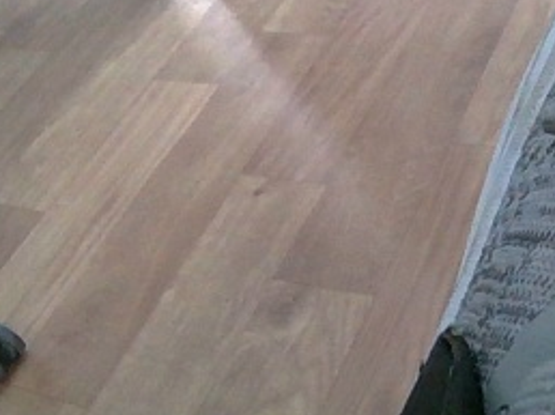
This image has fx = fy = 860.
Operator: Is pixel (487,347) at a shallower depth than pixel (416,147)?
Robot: yes
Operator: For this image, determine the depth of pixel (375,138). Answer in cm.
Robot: 95.7 cm
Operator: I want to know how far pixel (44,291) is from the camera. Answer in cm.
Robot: 96.9 cm
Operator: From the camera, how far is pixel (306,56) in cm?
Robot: 113.1 cm
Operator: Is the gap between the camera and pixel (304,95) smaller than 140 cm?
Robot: yes
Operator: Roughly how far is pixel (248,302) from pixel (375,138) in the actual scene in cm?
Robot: 24.3 cm
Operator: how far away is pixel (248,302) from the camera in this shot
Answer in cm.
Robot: 84.7 cm
